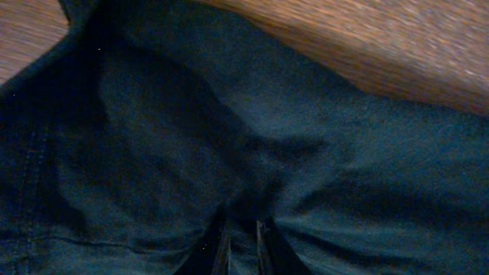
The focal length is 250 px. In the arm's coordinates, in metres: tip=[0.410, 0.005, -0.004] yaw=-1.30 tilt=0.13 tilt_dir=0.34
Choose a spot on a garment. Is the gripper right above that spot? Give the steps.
Garment: at (173, 121)
Going straight down, the gripper lands at: (243, 209)
Error right in the image ≈ -0.026 m
Error up in the image ≈ 0.038 m
Image right, in the arm's axes = (cos(yaw), sin(yaw)) = (cos(-1.30), sin(-1.30)) = (0.267, -0.964)
Image up, in the arm's axes = (-sin(yaw), cos(yaw)) = (0.964, 0.267)
Move = error right × image right + error up × image up = -0.026 × (0.267, -0.964) + 0.038 × (0.964, 0.267) = (0.030, 0.035) m
New position = tip + move = (0.410, 0.005) + (0.030, 0.035) = (0.440, 0.040) m
Distance to move = √(0.030² + 0.035²) = 0.046 m
Lined up (within 0.02 m)? 0.046 ≥ 0.02, so no
